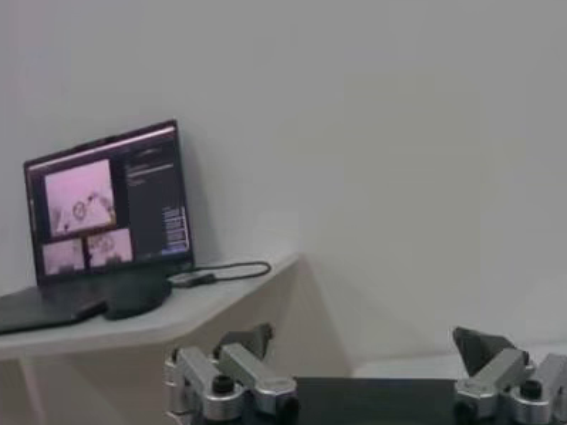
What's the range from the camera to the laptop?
about 93.9 cm
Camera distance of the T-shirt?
I can't see the T-shirt here.
